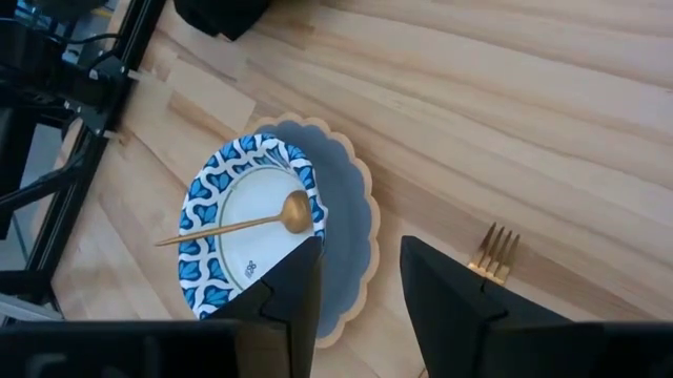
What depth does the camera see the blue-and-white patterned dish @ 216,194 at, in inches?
14.0

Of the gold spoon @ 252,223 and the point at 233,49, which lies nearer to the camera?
gold spoon @ 252,223

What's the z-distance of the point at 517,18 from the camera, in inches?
9.5

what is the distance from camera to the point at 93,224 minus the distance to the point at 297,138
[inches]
9.6

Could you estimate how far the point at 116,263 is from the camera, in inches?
19.6

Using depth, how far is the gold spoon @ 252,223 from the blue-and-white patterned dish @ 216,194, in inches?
2.2

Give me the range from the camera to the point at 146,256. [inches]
18.0

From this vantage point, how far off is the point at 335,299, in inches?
10.8

